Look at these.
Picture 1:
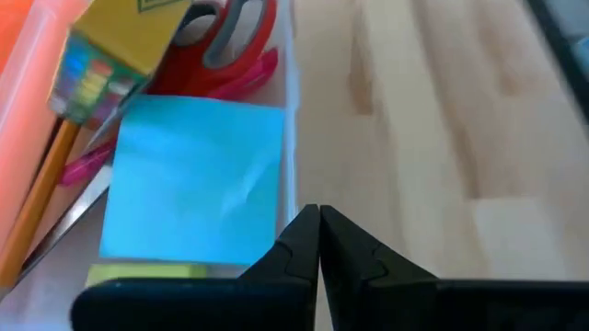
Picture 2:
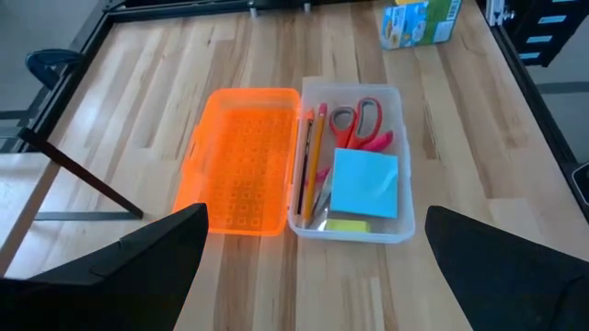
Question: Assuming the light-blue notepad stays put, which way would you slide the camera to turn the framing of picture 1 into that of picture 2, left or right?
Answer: left

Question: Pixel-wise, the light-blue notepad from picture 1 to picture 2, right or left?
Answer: right

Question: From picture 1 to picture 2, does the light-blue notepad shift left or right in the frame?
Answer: right

